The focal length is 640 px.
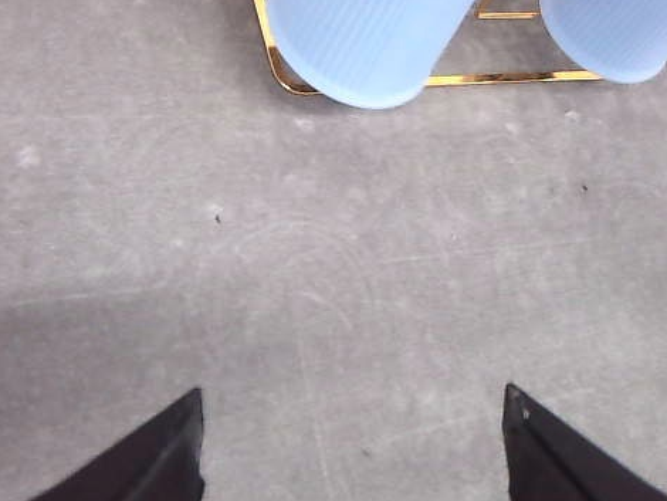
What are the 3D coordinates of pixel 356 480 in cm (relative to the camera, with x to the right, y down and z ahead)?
(1.0, 9.8, 27.4)

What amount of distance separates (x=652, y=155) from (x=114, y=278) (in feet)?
1.082

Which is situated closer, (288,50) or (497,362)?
(288,50)

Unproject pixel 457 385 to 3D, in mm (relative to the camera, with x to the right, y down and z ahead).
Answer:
(59, 64, 305)

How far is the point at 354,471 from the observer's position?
0.275 m

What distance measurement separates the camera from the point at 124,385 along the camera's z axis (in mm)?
257

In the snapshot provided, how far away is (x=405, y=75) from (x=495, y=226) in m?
0.105

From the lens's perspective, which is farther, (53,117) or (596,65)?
(596,65)

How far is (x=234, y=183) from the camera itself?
0.302 metres

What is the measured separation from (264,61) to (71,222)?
0.126 meters

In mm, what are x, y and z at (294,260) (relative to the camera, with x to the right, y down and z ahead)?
(-18, 5, 299)

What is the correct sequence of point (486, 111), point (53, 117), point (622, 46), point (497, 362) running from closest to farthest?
point (53, 117)
point (497, 362)
point (622, 46)
point (486, 111)

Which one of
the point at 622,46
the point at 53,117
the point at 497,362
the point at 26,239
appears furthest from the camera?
the point at 622,46

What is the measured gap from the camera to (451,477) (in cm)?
28.9

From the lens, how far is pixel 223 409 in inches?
10.48

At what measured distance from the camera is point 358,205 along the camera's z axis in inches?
12.62

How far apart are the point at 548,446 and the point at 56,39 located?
0.923 ft

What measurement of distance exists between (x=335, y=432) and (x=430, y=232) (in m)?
0.113

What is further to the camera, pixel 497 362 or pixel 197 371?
pixel 497 362

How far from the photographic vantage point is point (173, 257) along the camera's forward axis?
0.281 meters

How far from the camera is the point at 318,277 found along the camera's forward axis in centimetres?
30.0

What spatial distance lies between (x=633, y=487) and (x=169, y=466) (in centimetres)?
6.8

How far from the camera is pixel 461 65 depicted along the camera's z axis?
14.78 inches
